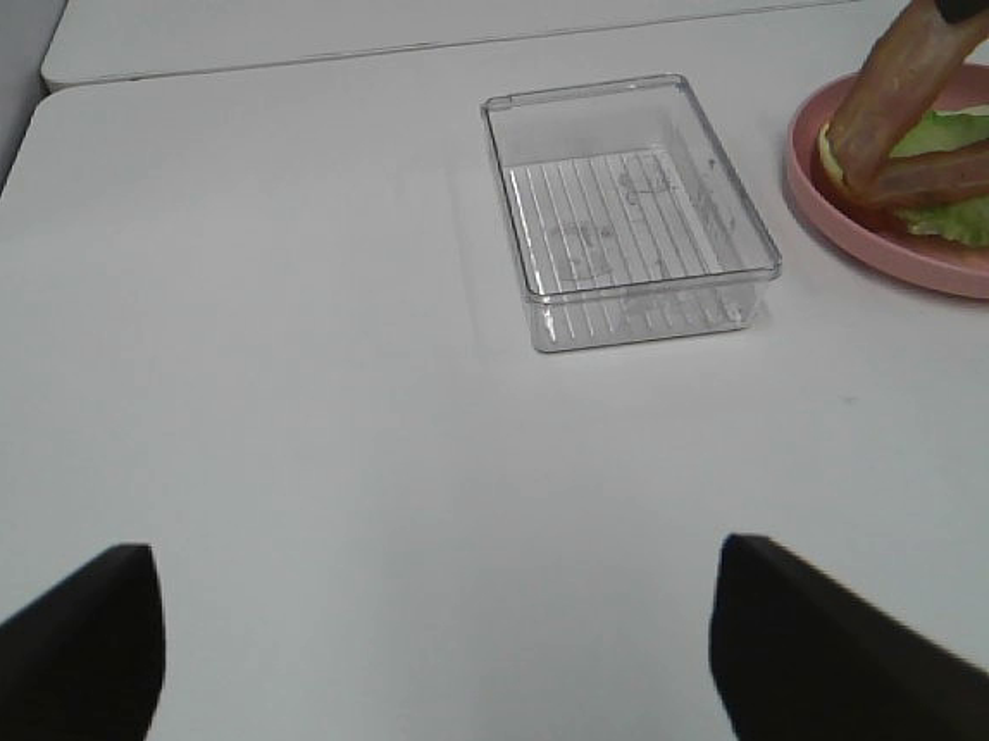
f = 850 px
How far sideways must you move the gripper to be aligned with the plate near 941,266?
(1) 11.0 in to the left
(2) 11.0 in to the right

2

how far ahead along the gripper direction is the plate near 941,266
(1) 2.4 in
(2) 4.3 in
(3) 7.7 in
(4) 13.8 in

4

